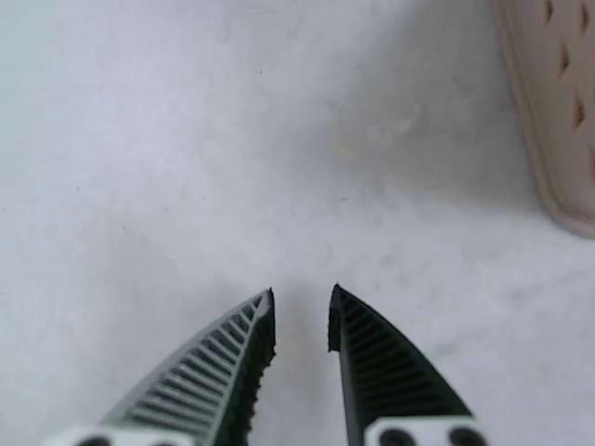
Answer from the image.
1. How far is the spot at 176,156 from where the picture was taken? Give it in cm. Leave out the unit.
16.6
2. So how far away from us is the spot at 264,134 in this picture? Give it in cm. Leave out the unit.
15.8
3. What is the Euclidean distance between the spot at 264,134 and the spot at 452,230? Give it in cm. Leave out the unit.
7.5
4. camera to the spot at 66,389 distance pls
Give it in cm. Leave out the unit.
16.6
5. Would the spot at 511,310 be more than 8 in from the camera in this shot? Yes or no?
No
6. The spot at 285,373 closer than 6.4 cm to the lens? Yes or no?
No
